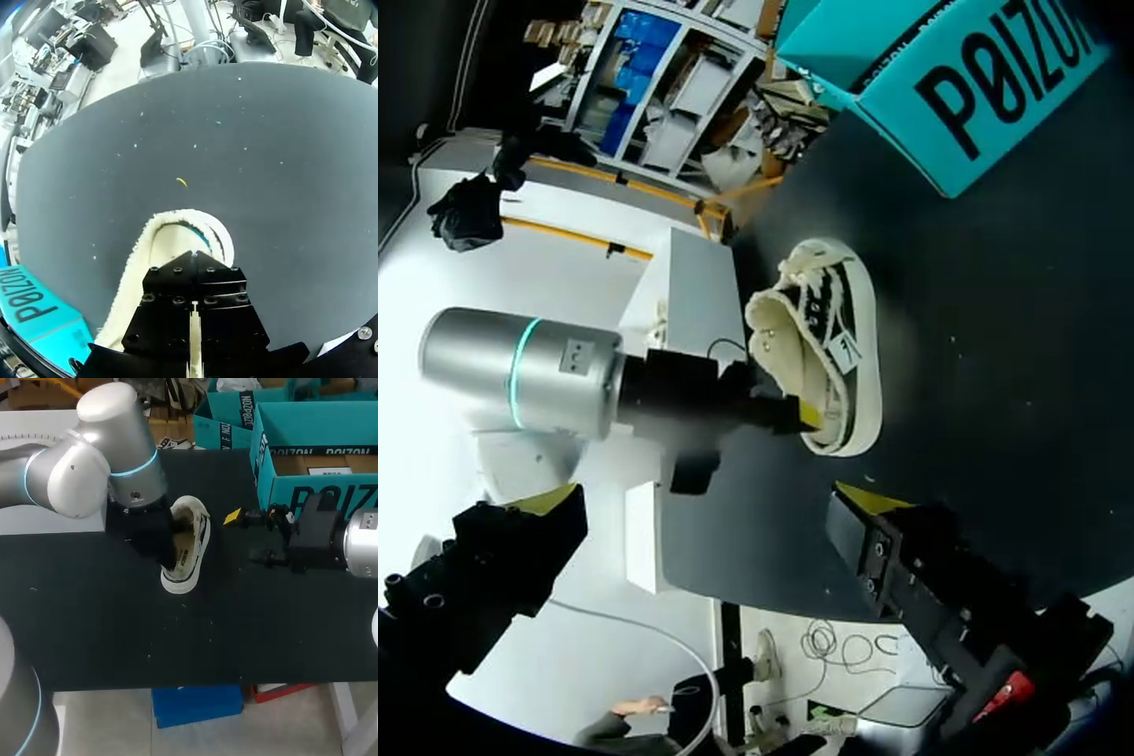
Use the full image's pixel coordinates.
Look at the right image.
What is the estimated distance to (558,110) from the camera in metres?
1.664

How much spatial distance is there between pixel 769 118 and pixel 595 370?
6.192ft

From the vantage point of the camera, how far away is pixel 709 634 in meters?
1.433

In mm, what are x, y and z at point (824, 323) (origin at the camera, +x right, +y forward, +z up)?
(65, 306, 51)

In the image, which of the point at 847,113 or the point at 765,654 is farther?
the point at 765,654

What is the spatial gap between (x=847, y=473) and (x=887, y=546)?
279 mm

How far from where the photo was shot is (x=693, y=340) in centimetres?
48.8

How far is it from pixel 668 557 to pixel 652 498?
1.818ft

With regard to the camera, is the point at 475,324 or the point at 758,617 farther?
the point at 758,617

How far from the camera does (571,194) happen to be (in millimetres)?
1719

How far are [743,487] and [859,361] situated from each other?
0.273 m

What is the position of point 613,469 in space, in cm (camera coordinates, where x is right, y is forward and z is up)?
(-70.8, 152.5, -46.3)

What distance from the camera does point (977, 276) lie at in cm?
24.2

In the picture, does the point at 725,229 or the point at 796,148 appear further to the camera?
the point at 725,229

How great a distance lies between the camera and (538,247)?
1.660m

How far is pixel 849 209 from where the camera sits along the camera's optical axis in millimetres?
390

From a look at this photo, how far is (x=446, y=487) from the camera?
963mm
